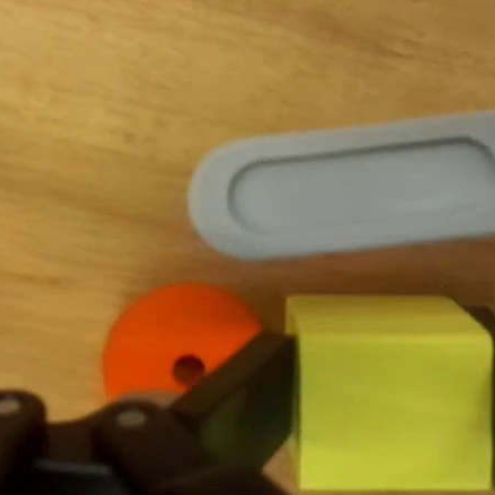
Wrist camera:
**Does moving the green block @ (394, 351) to the image centre require increasing its x-coordinate?
(1) no
(2) yes**
1

**If a laser dot intended for the orange disc @ (188, 325) fell on the green block @ (394, 351), would the dot be off to the right or left of where it should be?
(1) left
(2) right**
2

